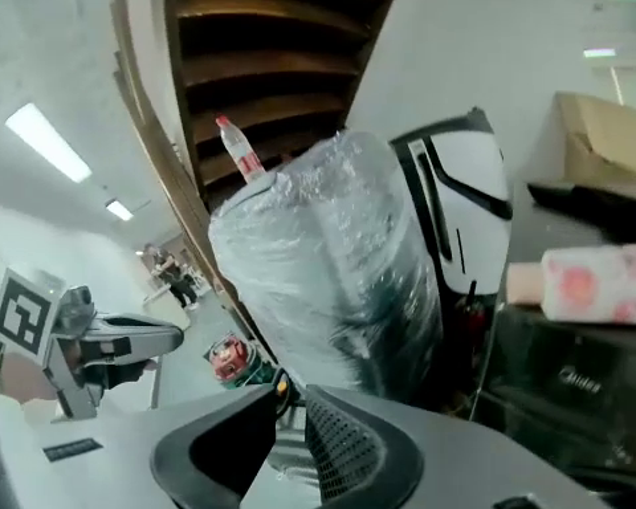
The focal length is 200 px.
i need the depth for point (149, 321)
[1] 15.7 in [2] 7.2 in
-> 2
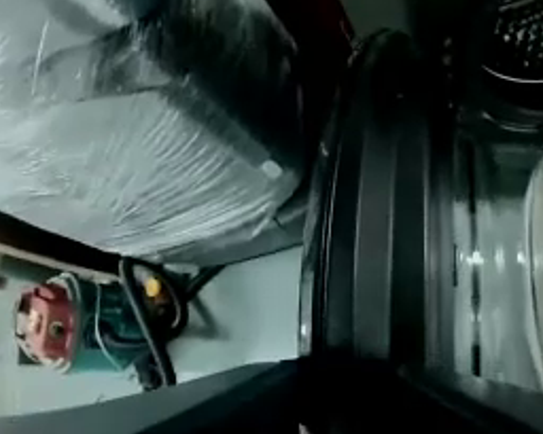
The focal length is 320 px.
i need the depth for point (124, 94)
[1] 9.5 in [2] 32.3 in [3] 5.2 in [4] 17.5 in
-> 4
